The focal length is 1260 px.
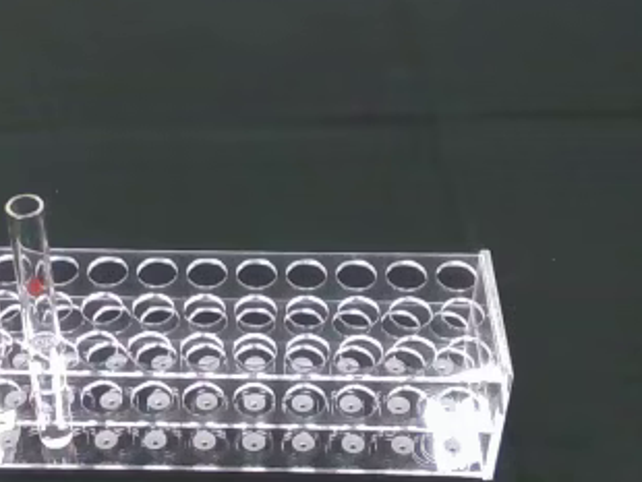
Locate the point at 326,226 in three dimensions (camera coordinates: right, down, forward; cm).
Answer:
(0.3, -0.8, 73.5)

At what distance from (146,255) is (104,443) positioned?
0.093m

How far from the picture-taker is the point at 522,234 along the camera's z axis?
737 mm

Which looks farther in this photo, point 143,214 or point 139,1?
point 139,1

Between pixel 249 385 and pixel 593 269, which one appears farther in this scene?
pixel 593 269

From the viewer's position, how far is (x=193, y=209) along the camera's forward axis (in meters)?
0.740

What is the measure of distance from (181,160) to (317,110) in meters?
0.100

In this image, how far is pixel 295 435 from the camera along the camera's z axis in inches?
23.93

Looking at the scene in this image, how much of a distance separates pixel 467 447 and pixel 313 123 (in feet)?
0.893

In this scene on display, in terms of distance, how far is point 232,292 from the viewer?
59.7 cm

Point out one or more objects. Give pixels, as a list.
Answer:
- clear glass test tube (36, 307)
- clear plastic rack (239, 367)

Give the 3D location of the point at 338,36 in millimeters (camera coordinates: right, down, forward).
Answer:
(12, -143, 876)

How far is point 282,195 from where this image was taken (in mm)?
752

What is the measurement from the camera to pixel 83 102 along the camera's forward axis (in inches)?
31.95

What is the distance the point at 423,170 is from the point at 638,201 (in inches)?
4.94

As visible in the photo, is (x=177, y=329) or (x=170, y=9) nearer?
(x=177, y=329)

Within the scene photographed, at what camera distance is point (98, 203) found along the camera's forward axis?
74.1 centimetres

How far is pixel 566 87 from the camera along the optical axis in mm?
841
